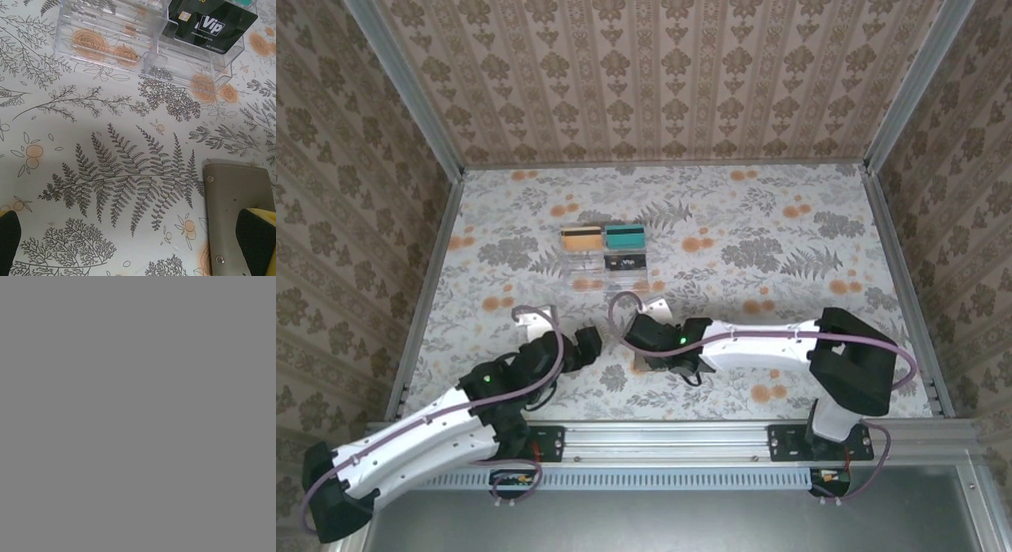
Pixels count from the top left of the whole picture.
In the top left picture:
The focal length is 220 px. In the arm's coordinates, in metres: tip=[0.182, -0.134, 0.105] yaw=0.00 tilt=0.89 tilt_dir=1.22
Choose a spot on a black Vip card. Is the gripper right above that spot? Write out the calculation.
Black Vip card: pixel (213, 23)
Where the gripper would land: (80, 222)
Gap right in the picture ≈ 0.120 m
Gap up in the picture ≈ 0.198 m
Picture right, in the arm's axes = (cos(yaw), sin(yaw)) = (cos(0.00), sin(0.00)) = (1.000, 0.000)
Picture up, in the arm's axes = (-sin(yaw), cos(yaw)) = (0.000, 1.000)
Move = gap right × picture right + gap up × picture up = 0.120 × (1.000, 0.000) + 0.198 × (0.000, 1.000) = (0.120, 0.198) m
Goal = tip + move = (0.182, -0.134) + (0.120, 0.198) = (0.302, 0.064) m
Distance to move = √(0.120² + 0.198²) = 0.232 m
Lined up (within 0.02 m)? 0.232 ≥ 0.02, so no
